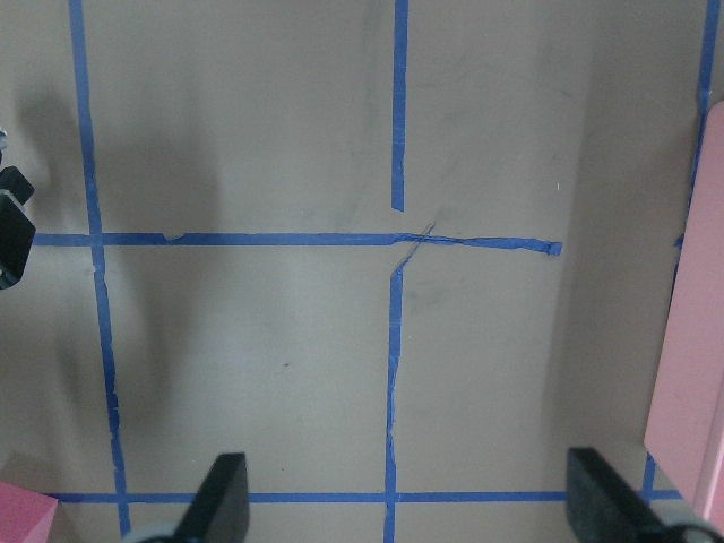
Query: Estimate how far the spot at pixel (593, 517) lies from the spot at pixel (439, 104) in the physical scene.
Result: 33.2 cm
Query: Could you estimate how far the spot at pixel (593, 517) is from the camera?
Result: 12.8 cm
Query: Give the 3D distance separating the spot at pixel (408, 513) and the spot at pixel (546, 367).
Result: 18.3 cm
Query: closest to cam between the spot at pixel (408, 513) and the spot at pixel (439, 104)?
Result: the spot at pixel (439, 104)
